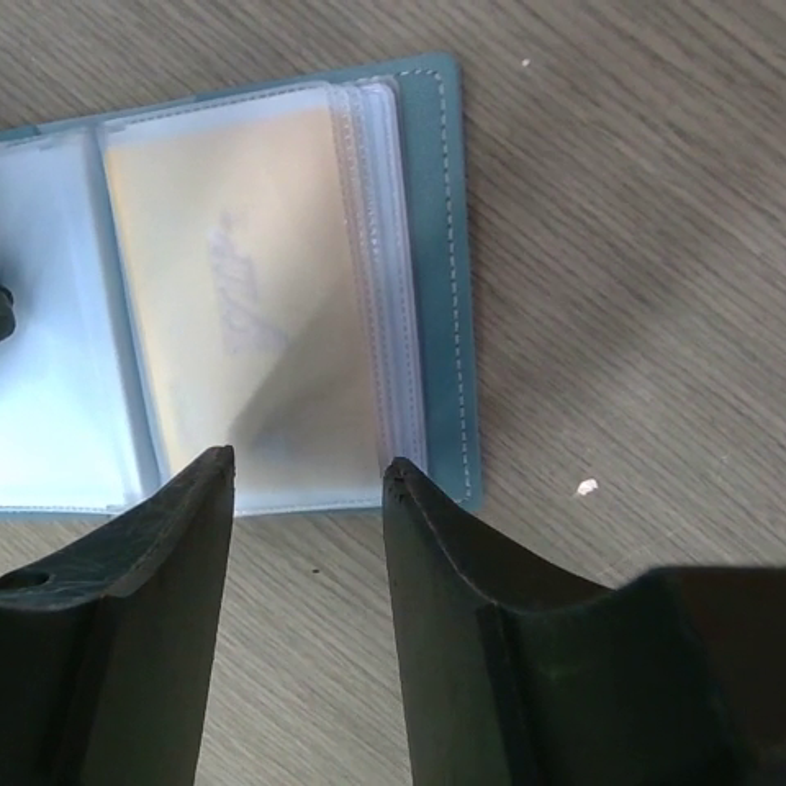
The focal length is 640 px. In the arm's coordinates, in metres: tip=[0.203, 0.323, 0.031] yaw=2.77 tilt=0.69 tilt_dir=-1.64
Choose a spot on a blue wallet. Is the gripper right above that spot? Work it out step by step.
Blue wallet: pixel (233, 266)
Where the gripper would land: (312, 460)
Error right in the picture ≈ -0.019 m
Error up in the picture ≈ 0.045 m
Picture right, in the arm's axes = (cos(yaw), sin(yaw)) = (cos(2.77), sin(2.77)) = (-0.932, 0.363)
Picture up, in the arm's axes = (-sin(yaw), cos(yaw)) = (-0.363, -0.932)
Move = error right · picture right + error up · picture up = -0.019 · (-0.932, 0.363) + 0.045 · (-0.363, -0.932) = (0.001, -0.049) m
Goal = tip + move = (0.203, 0.323) + (0.001, -0.049) = (0.204, 0.274) m
Length of the move = √(0.001² + (-0.049)²) = 0.049 m
Lined up (within 0.02 m)? 0.049 ≥ 0.02, so no
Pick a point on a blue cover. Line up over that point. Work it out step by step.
Blue cover: pixel (424, 77)
Where the gripper would land: (312, 460)
Error right in the picture ≈ 0.023 m
Error up in the picture ≈ 0.085 m
Picture right, in the arm's axes = (cos(yaw), sin(yaw)) = (cos(2.77), sin(2.77)) = (-0.932, 0.363)
Picture up, in the arm's axes = (-sin(yaw), cos(yaw)) = (-0.363, -0.932)
Move = error right · picture right + error up · picture up = 0.023 · (-0.932, 0.363) + 0.085 · (-0.363, -0.932) = (-0.052, -0.071) m
Goal = tip + move = (0.203, 0.323) + (-0.052, -0.071) = (0.151, 0.252) m
Length of the move = √((-0.052)² + (-0.071)²) = 0.088 m
Already lined up (within 0.02 m)? 0.088 ≥ 0.02, so no
